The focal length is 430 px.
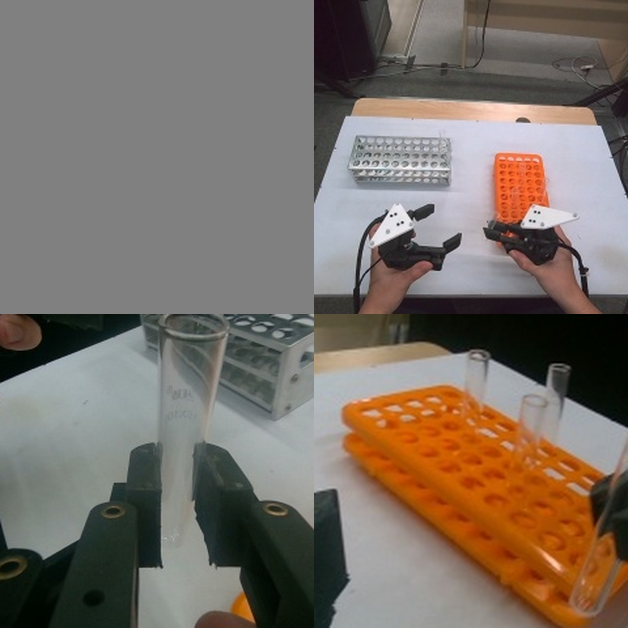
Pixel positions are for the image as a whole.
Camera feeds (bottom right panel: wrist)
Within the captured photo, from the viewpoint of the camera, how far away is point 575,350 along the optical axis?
125.5cm

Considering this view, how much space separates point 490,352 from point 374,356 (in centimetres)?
91.5

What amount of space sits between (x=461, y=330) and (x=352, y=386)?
111.6cm

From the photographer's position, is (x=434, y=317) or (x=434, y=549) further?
(x=434, y=317)

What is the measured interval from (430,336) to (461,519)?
1.376 metres

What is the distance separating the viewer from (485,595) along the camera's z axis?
273 millimetres

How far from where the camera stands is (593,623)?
0.271 m

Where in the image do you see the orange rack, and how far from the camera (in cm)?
(483, 487), 28.7 cm

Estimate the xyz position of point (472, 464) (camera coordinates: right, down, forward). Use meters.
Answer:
(0.001, -0.005, 0.321)

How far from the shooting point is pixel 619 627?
27.2 cm

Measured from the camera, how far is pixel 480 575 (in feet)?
0.938

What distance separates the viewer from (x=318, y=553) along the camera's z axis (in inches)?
3.45

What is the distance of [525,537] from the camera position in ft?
0.828

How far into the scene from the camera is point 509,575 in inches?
10.31

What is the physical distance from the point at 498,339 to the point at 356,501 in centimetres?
123.7

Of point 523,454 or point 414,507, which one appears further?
point 414,507

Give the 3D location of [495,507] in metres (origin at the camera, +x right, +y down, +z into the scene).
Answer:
(0.016, 0.024, 0.281)

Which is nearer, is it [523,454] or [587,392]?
[523,454]
